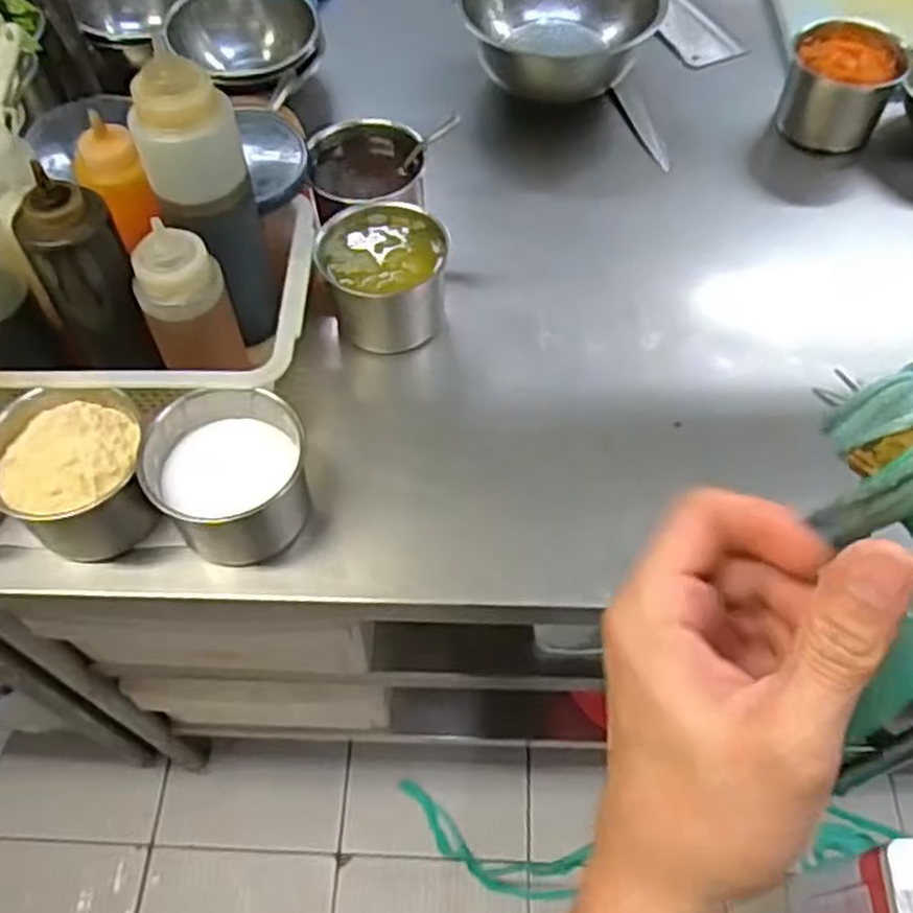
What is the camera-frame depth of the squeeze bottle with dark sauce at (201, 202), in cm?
66.5
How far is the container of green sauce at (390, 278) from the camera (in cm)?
78.0
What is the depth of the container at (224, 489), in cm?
65.4
